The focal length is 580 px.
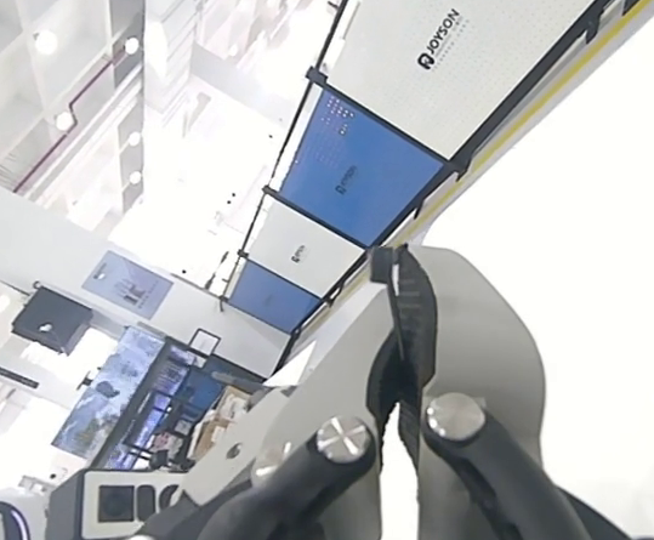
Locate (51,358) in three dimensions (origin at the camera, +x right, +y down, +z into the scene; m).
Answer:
(-2.681, 0.909, 6.003)

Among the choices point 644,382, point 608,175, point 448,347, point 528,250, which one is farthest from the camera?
point 528,250

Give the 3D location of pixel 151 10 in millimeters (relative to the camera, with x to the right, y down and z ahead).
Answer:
(-1916, -3030, 6907)

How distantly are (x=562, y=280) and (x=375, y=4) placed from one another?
102.28 inches

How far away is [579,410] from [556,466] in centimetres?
3.1

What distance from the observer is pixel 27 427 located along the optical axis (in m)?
5.973

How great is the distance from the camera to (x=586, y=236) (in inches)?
13.34

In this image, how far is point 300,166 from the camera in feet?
12.348

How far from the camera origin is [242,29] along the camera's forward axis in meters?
7.056

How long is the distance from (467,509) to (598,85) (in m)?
0.461

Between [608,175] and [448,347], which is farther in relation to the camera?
[608,175]

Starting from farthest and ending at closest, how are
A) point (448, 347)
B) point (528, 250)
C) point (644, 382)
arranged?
point (528, 250)
point (644, 382)
point (448, 347)

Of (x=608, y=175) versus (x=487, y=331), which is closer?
(x=487, y=331)

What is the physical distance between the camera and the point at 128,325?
17.420 ft

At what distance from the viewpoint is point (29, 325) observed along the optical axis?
17.648ft

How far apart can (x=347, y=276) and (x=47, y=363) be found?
349.1 centimetres

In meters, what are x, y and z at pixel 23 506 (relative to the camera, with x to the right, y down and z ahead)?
(-0.736, 0.598, 1.476)

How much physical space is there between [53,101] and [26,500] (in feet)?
21.048

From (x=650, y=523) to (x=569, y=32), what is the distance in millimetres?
2593

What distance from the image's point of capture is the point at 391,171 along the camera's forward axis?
3.451m

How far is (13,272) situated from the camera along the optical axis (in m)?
5.275

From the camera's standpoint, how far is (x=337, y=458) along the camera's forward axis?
85mm
